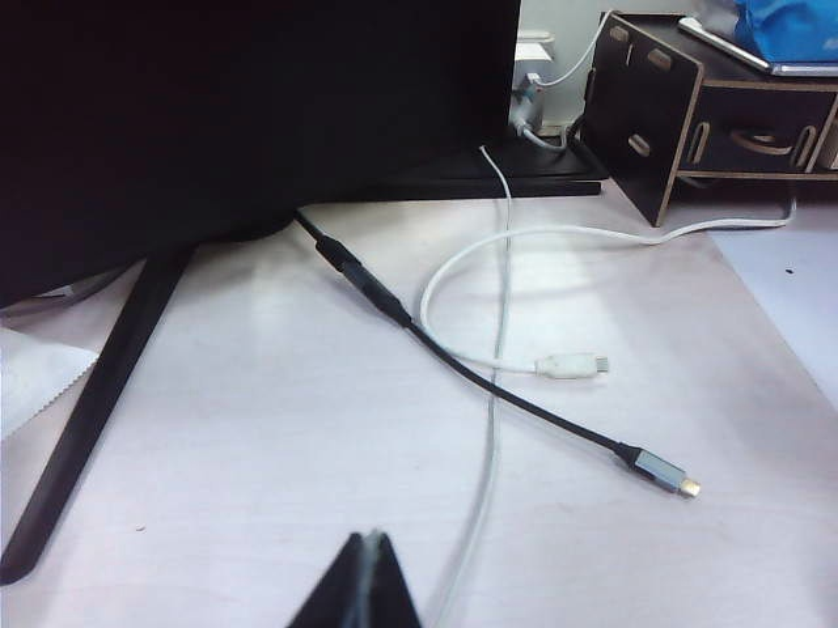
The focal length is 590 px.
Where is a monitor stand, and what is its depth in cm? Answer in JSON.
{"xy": [92, 394], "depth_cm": 29.1}
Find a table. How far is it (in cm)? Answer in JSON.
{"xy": [263, 433], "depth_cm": 28.3}
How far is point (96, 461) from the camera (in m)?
0.27
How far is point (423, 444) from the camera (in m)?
0.28
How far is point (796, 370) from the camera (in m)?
0.33
